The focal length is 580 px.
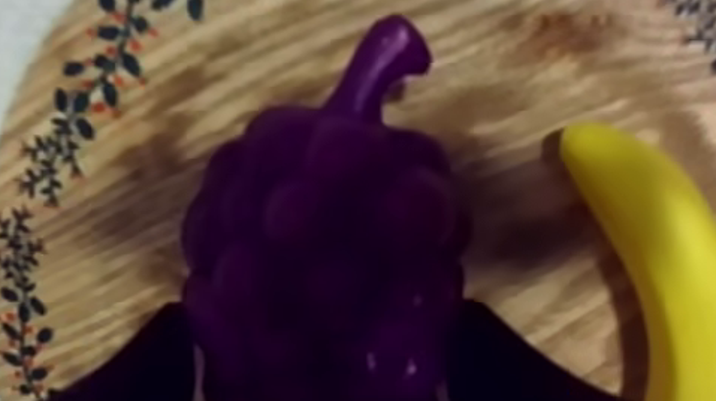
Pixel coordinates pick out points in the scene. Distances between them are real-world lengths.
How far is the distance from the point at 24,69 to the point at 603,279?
21.1cm

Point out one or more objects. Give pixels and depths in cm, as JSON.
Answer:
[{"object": "banana", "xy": [671, 279], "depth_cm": 13.9}, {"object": "round wooden board", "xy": [103, 204], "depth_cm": 17.5}]

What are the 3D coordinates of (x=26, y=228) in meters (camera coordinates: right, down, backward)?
(-0.114, 0.009, -0.175)

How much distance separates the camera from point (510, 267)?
17.5cm

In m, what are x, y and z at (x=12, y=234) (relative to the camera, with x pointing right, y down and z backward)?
(-0.120, 0.012, -0.175)

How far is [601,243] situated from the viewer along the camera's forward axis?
172 mm

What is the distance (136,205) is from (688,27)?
0.606ft

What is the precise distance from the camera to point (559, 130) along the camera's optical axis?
0.552 feet

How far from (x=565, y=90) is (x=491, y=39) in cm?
2.8

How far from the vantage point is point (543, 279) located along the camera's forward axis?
0.575ft

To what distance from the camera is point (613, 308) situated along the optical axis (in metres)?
0.17

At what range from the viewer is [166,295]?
183mm

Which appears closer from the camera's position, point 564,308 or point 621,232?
point 621,232

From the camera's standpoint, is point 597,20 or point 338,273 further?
point 597,20

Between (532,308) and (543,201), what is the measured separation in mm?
34

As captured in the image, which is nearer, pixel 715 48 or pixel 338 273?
pixel 338 273

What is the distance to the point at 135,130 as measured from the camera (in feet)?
0.56

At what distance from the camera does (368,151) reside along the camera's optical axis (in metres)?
0.12
